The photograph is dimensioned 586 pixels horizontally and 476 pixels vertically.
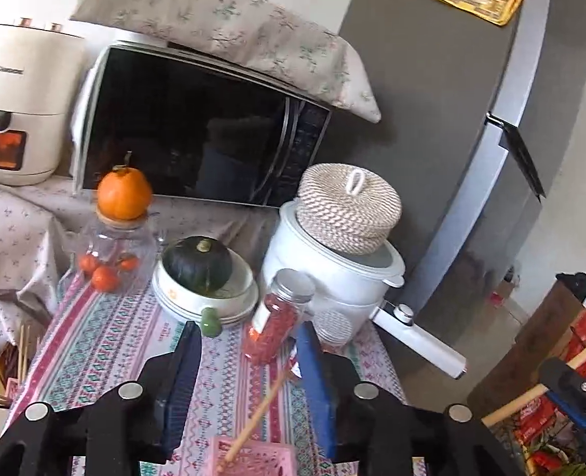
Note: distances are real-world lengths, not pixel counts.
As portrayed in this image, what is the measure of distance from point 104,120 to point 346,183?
0.397m

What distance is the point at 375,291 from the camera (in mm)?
484

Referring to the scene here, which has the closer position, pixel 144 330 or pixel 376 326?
pixel 144 330

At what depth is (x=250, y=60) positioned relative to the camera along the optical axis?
474mm

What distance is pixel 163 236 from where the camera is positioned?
60.7cm

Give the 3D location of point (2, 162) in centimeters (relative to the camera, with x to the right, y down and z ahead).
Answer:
(-49.2, -14.2, 36.9)

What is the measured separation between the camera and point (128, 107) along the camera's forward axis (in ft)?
1.367

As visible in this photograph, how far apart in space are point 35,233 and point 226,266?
1.125 feet

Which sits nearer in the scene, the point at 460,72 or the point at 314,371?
the point at 314,371

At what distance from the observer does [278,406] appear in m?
0.400

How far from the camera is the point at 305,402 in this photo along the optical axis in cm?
42.5

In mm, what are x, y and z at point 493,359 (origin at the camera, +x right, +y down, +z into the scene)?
(1161, 657, 1454)

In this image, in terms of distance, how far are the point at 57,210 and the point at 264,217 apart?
1.433ft

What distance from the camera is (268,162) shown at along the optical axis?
0.621 metres

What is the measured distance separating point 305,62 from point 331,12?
0.485 m

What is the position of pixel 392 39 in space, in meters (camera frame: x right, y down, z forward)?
(0.277, -0.519, 0.699)

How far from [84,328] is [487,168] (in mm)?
747

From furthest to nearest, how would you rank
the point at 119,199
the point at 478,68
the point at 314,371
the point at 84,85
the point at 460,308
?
the point at 460,308
the point at 478,68
the point at 84,85
the point at 119,199
the point at 314,371

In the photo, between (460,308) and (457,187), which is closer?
(457,187)

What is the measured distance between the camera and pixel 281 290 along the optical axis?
40.2 cm

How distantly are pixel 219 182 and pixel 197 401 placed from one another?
1.296 feet

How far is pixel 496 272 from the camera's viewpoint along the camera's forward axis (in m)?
0.993

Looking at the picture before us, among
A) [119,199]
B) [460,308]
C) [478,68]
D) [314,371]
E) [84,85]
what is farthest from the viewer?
[460,308]
